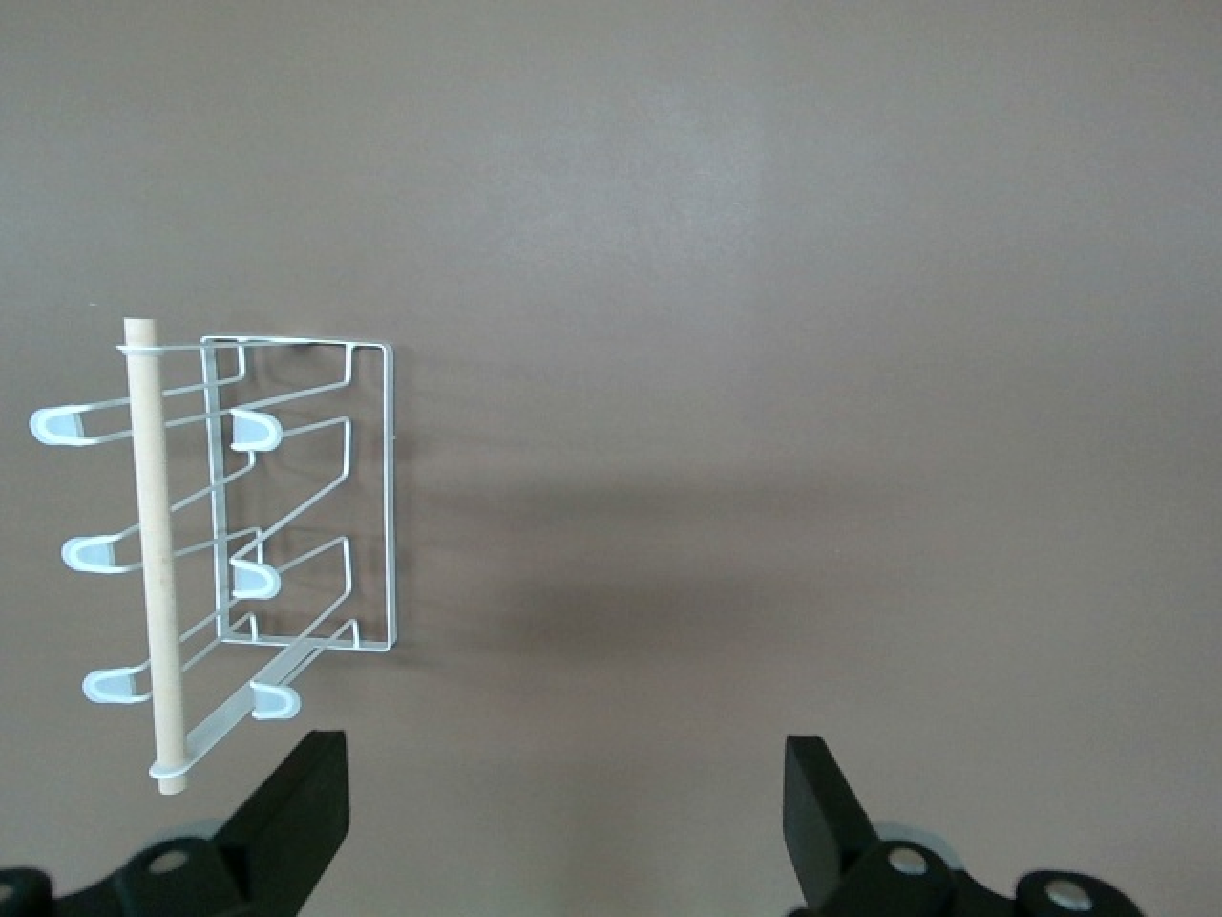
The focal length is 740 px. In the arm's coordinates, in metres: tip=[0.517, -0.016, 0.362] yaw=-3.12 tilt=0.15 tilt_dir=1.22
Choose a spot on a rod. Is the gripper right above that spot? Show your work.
Rod: pixel (138, 329)
Spot straight below the gripper: (629, 439)
Error right in the picture: about -0.214 m
Error up in the picture: about 0.089 m
Picture right, in the arm's axes = (cos(yaw), sin(yaw)) = (cos(-3.12), sin(-3.12)) = (-1.000, -0.022)
Picture up, in the arm's axes = (-sin(yaw), cos(yaw)) = (0.022, -1.000)
Move = error right * picture right + error up * picture up = -0.214 * (-1.000, -0.022) + 0.089 * (0.022, -1.000) = (0.216, -0.084) m
New position = tip + move = (0.517, -0.016) + (0.216, -0.084) = (0.733, -0.100) m
Distance to move = sqrt(0.216^2 + (-0.084)^2) = 0.232 m
Lined up (within 0.02 m)? 0.232 >= 0.02, so no
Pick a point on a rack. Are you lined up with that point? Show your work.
Rack: pixel (273, 497)
Spot straight below the gripper: (629, 439)
Error right in the picture: about -0.260 m
Error up in the picture: about -0.039 m
Picture right, in the arm's axes = (cos(yaw), sin(yaw)) = (cos(-3.12), sin(-3.12)) = (-1.000, -0.022)
Picture up, in the arm's axes = (-sin(yaw), cos(yaw)) = (0.022, -1.000)
Move = error right * picture right + error up * picture up = -0.260 * (-1.000, -0.022) + (-0.039) * (0.022, -1.000) = (0.259, 0.045) m
New position = tip + move = (0.517, -0.016) + (0.259, 0.045) = (0.776, 0.029) m
Distance to move = sqrt(0.259^2 + 0.045^2) = 0.263 m
Lined up (within 0.02 m)? 0.263 >= 0.02, so no
